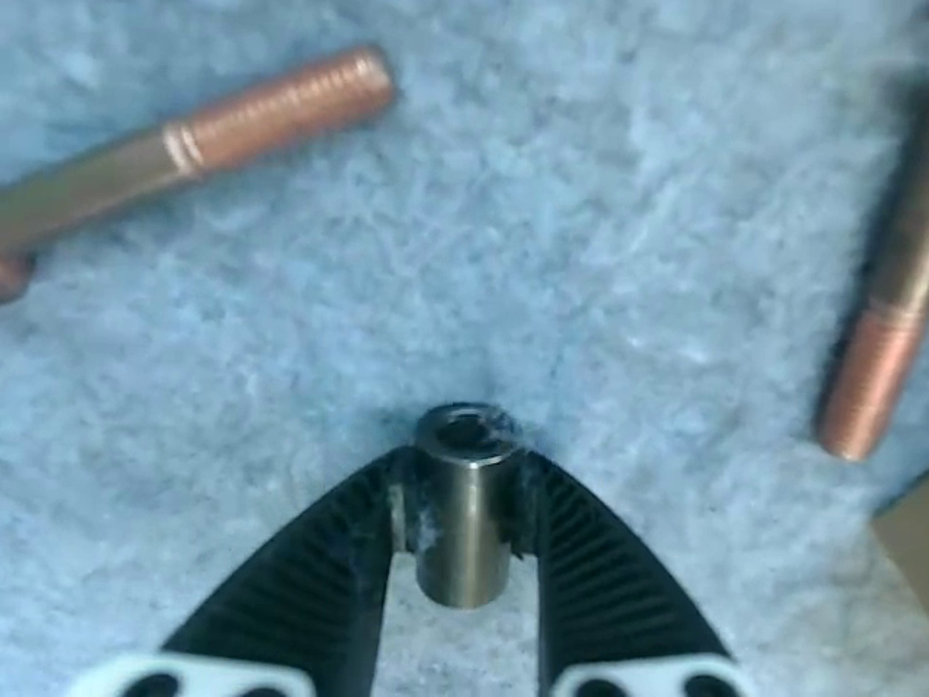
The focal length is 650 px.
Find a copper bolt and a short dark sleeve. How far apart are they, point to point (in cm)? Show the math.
Copper bolt: pixel (190, 140), depth ≈ 8.6 cm
Short dark sleeve: pixel (465, 523), depth ≈ 10.5 cm
Difference in the image plane ≈ 6.6 cm
Depth difference = 10.5 - 8.6 = 1.9 cm
Total distance = sqrt(difference in the image plane^2 + depth difference^2) = sqrt(6.6^2 + 1.9^2) = 6.9 cm
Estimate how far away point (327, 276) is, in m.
0.10
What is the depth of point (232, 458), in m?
0.12
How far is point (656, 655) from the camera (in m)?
0.08
